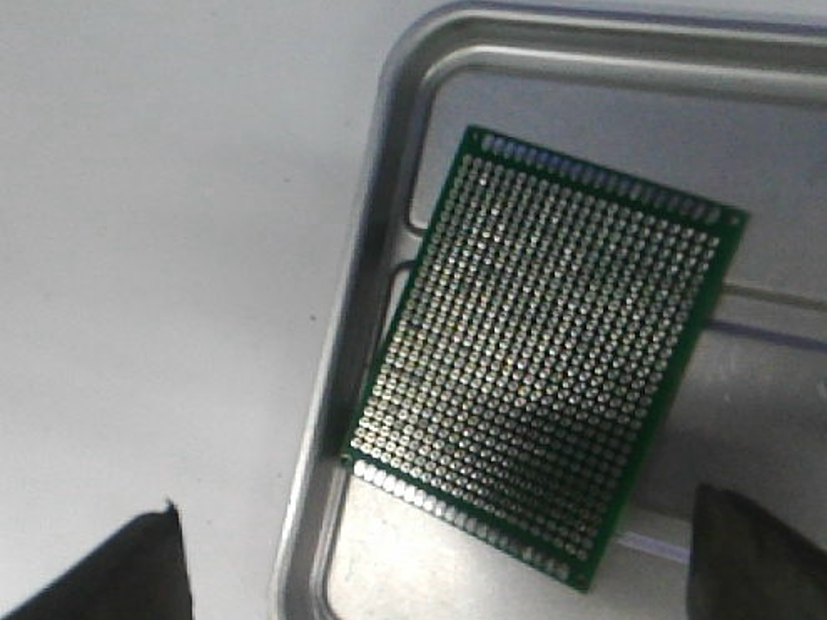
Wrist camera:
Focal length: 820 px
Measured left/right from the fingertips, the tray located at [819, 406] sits 67 mm to the right.
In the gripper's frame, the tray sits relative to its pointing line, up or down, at 9 mm up.
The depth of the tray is 144 mm.
